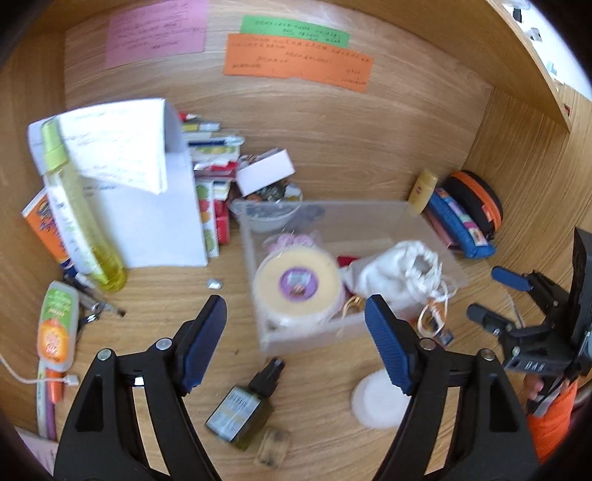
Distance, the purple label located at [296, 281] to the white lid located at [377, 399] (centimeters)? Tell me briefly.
~13.7 centimeters
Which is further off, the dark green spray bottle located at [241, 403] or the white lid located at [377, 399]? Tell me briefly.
The white lid.
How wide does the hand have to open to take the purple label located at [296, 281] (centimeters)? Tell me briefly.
Roughly 2.9 centimeters.
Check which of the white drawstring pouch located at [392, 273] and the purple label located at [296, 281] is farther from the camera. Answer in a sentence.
The white drawstring pouch is the more distant one.
